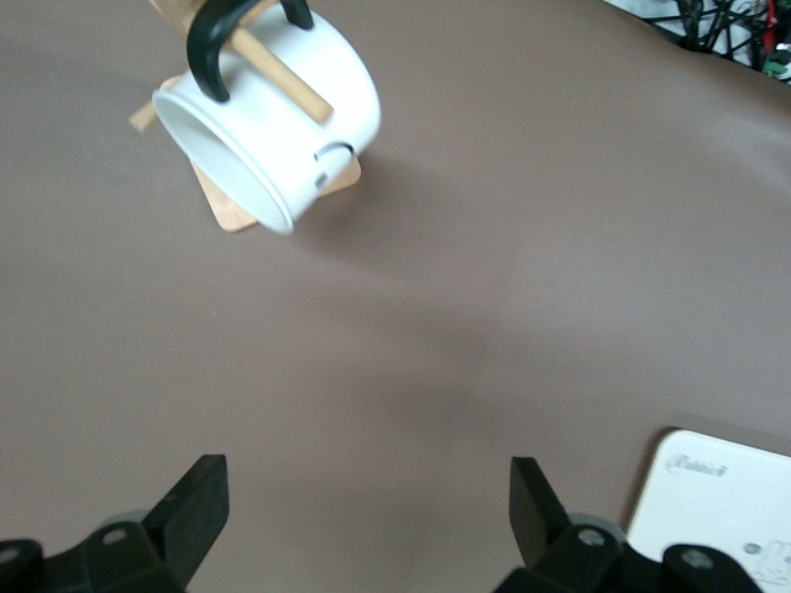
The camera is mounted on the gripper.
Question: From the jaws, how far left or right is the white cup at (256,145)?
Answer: 0.06 m to the left.

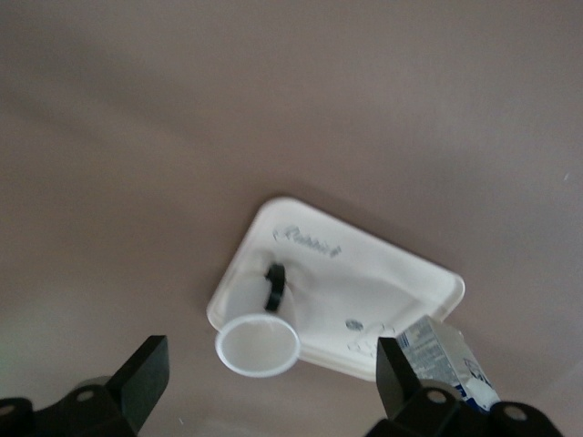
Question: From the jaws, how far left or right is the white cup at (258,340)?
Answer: 0.04 m to the left.

